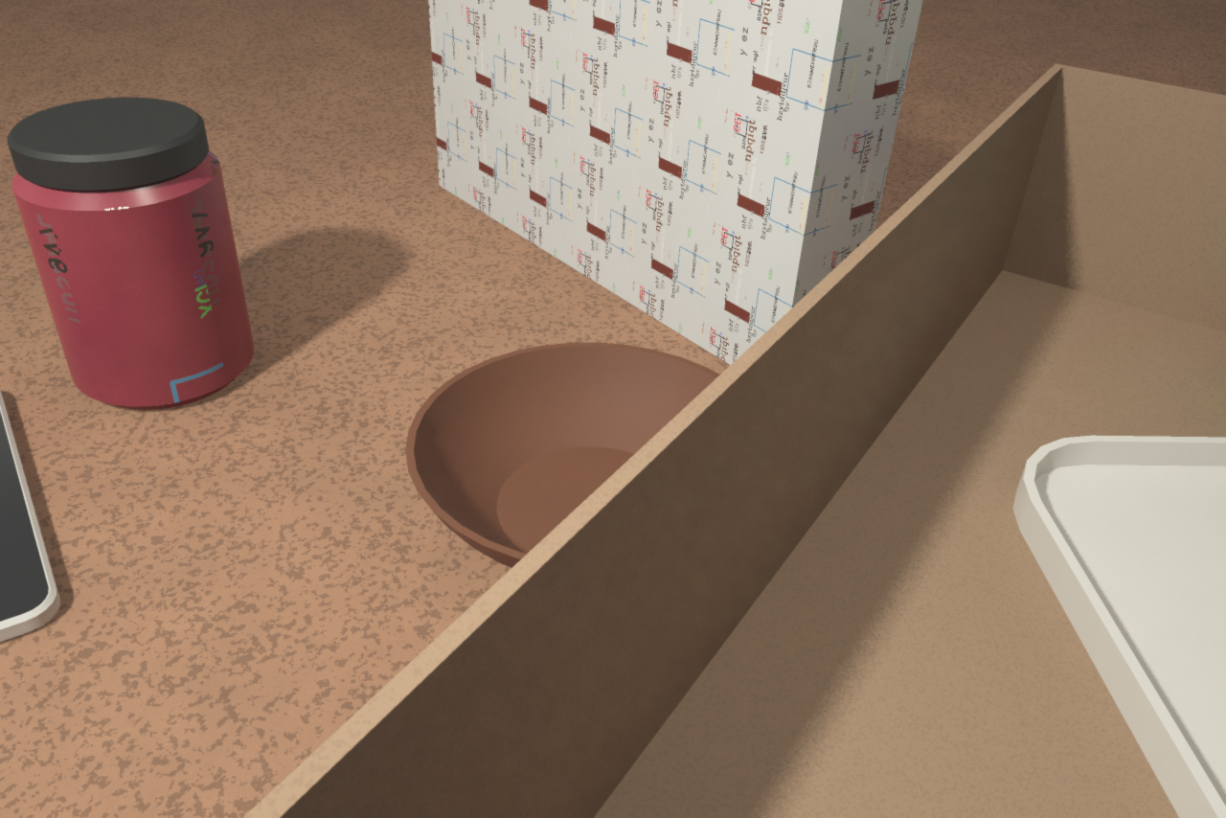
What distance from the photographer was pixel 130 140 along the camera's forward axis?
387 millimetres

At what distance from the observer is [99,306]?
0.403 metres

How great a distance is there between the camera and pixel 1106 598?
14.20 inches

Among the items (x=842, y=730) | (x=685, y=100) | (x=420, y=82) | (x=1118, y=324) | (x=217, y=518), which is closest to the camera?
(x=842, y=730)

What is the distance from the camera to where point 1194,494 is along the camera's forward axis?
16.25 inches

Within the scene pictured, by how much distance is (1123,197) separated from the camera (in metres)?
0.532

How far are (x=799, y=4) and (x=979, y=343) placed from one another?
212 millimetres

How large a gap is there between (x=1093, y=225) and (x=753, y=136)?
0.772 ft

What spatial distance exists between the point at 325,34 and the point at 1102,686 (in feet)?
2.866

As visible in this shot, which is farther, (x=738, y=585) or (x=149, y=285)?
(x=149, y=285)

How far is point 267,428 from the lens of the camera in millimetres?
432

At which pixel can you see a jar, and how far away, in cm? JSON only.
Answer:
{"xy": [133, 249], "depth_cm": 39.3}

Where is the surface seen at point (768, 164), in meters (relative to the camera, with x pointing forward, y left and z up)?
(0.426, -0.066, 0.104)

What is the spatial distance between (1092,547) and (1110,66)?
0.768m

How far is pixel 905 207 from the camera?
35.7 cm

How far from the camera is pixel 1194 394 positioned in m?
0.483

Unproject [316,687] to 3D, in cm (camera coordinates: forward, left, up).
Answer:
(32.0, 9.5, -8.9)
